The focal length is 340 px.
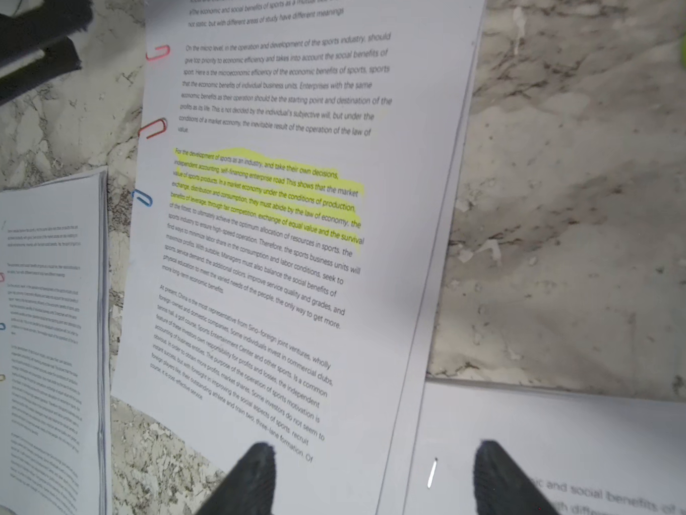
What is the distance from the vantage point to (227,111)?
7.79 inches

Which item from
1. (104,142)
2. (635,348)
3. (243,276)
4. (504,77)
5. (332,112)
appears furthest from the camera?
(104,142)

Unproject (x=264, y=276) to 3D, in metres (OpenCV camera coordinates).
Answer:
(-0.041, 0.010, 0.181)

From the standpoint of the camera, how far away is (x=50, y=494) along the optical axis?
31.3 centimetres

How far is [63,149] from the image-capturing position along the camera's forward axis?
0.996 ft

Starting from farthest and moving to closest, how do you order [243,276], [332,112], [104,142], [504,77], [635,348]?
[104,142]
[243,276]
[332,112]
[504,77]
[635,348]

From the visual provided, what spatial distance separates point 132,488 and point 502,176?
11.90 inches

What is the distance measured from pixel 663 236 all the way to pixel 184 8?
267 millimetres

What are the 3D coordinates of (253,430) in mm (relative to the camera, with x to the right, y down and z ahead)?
(-48, 88, 184)

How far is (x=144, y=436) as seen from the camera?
239mm

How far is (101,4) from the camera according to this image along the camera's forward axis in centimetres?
27.4

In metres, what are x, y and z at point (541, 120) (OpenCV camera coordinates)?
(0.069, -0.044, 0.115)

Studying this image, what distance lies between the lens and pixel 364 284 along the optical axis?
0.150m

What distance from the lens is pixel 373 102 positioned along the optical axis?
0.149 meters

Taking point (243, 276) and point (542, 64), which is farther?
point (243, 276)

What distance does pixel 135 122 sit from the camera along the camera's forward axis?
247 millimetres

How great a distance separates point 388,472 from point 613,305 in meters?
0.106

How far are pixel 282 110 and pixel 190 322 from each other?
12.9 centimetres

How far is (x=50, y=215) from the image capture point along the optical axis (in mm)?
316

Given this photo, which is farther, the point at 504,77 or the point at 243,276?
the point at 243,276

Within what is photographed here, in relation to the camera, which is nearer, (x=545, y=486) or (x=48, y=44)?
(x=545, y=486)

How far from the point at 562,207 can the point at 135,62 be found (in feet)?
0.914

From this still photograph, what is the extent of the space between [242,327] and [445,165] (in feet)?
0.432
